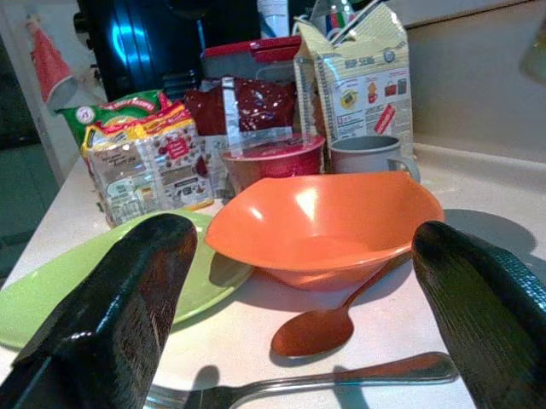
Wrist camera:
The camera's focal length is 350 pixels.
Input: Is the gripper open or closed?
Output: It's open.
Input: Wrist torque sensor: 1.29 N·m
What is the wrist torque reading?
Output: 1.29 N·m
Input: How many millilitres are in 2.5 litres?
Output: 2,500 millilitres
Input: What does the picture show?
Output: A gripper's two black fingers reach over a white counter with an orange bowl, a green plate, a fork and a spoon, with food packages and a grey mug behind.
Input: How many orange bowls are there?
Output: There is one orange bowl.
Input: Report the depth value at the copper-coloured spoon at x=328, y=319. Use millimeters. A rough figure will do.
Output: 239 mm.
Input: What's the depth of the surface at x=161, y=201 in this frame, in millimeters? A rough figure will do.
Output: 461 mm.
